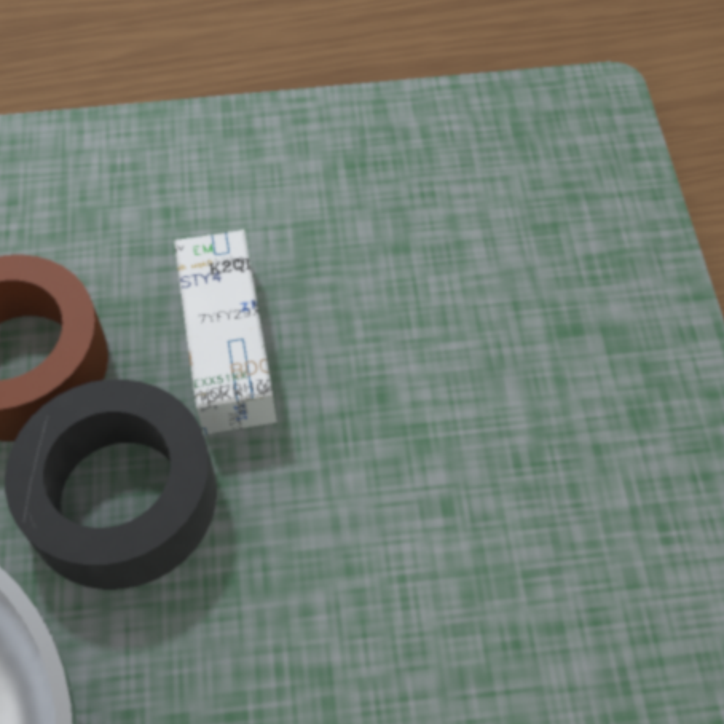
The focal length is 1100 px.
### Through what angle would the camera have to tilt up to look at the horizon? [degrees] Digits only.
60

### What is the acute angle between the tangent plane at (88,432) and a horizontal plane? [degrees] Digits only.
90

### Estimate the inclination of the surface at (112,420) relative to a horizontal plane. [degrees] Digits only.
89

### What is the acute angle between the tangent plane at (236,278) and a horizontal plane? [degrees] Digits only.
0

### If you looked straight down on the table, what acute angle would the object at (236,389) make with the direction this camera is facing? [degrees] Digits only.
11

